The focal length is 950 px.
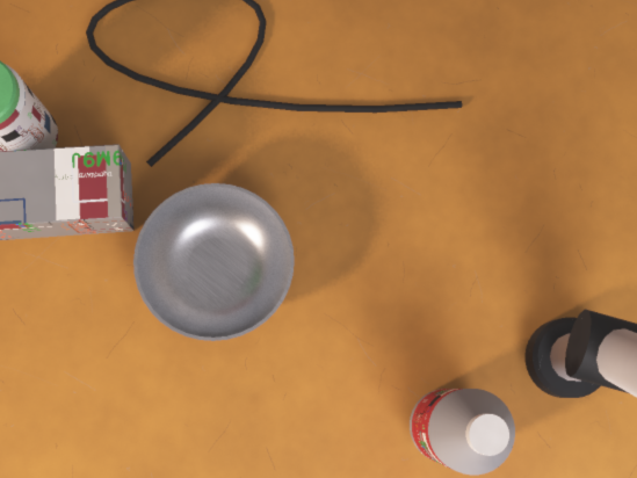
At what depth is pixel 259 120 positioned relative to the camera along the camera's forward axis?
36.21 inches

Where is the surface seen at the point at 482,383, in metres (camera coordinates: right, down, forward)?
(0.153, 0.135, 0.890)

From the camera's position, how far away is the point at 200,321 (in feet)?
2.853

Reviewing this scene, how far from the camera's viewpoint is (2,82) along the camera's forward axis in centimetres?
76.6

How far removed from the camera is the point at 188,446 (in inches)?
34.26

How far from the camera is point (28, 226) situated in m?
0.836

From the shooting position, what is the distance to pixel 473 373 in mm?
891

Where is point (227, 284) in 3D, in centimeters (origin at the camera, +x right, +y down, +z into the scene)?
(-8.3, 4.2, 89.0)

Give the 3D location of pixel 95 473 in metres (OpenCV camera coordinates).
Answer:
(-0.197, 0.208, 0.863)

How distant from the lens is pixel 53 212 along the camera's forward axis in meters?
0.826

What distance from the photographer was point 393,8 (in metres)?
0.944

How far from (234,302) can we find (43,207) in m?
0.189

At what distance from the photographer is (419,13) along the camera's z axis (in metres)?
0.944
